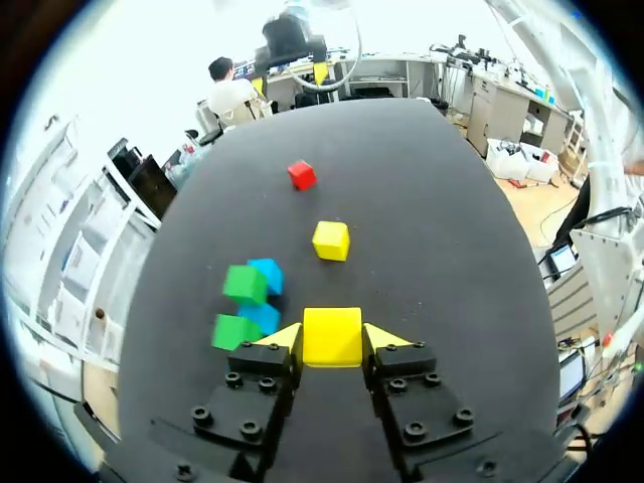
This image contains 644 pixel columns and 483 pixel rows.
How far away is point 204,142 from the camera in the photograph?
67.93 inches

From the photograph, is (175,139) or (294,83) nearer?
(175,139)

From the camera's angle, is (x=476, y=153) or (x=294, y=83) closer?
(x=476, y=153)

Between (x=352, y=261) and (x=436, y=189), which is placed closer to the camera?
(x=352, y=261)

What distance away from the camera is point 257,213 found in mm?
314

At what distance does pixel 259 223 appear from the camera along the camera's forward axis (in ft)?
0.985

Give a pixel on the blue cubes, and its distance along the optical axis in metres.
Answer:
[267, 275], 0.211 metres

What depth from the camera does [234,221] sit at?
0.315 metres

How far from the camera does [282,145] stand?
432 millimetres

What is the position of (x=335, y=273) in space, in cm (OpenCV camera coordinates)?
(0.4, 3.0, 23.5)

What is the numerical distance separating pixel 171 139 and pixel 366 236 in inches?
100.79

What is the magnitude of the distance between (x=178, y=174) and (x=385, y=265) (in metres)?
2.051

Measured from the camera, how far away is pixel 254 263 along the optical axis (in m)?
0.222

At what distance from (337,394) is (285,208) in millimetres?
254

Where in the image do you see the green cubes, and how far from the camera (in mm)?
(244,285), 176 mm

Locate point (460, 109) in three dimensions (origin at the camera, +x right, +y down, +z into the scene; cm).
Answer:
(152.7, -163.0, 178.3)

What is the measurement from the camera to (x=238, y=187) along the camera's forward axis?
368 mm

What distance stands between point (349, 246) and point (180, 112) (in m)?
2.768

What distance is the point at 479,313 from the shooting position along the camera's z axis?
0.176 metres
